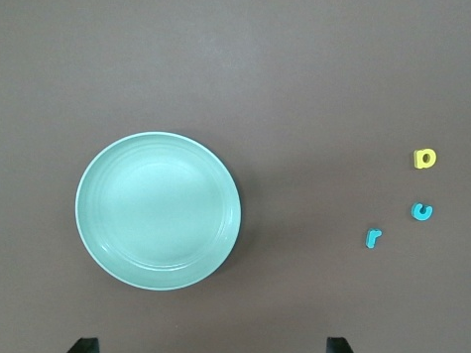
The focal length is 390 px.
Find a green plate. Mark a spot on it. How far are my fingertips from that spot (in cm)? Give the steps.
Where the fingertips would meet: at (213, 345), depth ≈ 16.4 cm
Green plate: at (159, 210), depth ≈ 48.2 cm
Forward = object depth − fingertip depth = 48.2 − 16.4 = 31.8 cm
Right of the fingertips ≈ -8.8 cm
Down from the fingertips ≈ -5.0 cm
Distance = √(forward² + right² + down²) = √(31.8² + (-8.8)² + (-5.0)²) = 33.4 cm
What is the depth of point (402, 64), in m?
0.463
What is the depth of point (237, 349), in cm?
53.6
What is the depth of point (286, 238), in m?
0.504
